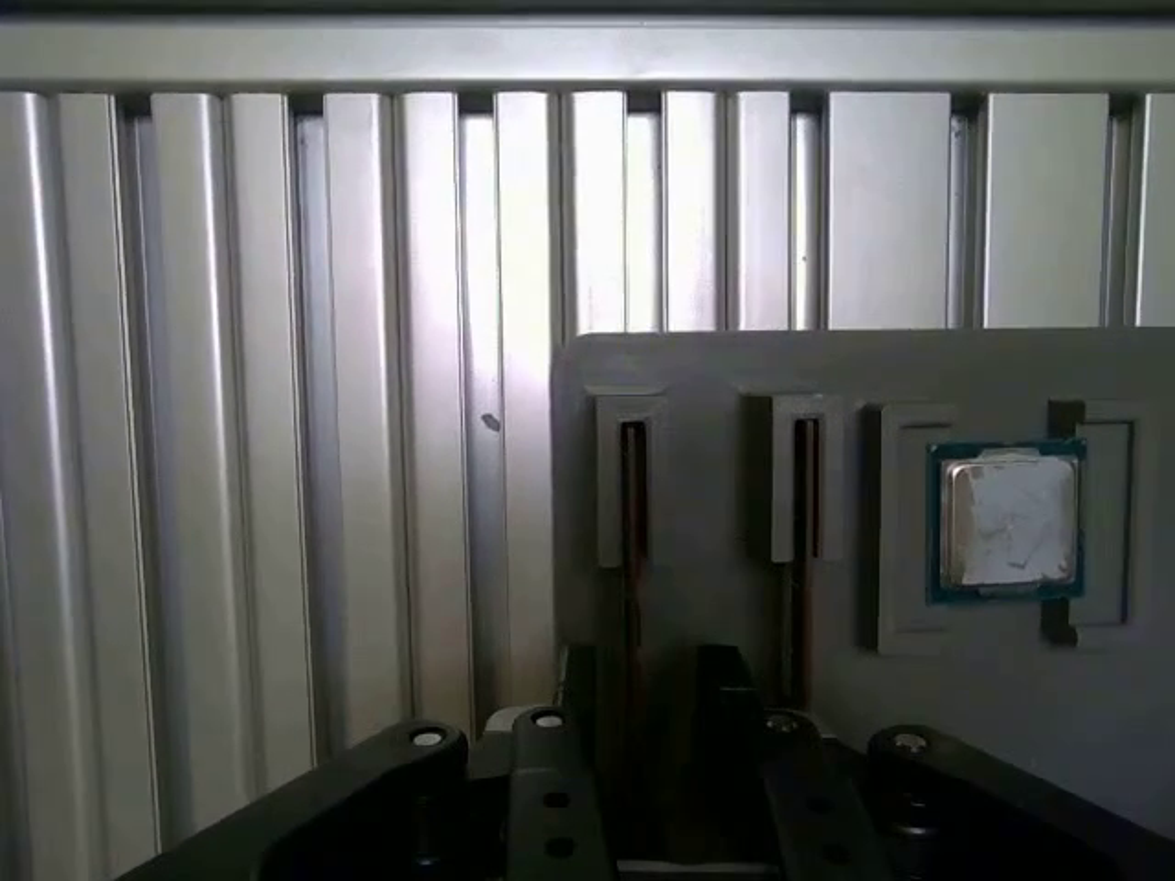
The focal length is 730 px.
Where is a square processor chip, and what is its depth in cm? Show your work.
Position in the image: (1001, 500)
Endpoints: (928, 520), (1080, 520)
Size in the image = 1080 - 928 = 152 px
True size ≈ 3.5 cm
Distance = focal length · true size / size in the image = 730 · 3.5 / 152 = 16.8 cm
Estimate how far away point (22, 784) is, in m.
0.178
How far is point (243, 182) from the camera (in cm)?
16.9
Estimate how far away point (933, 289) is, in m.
0.176
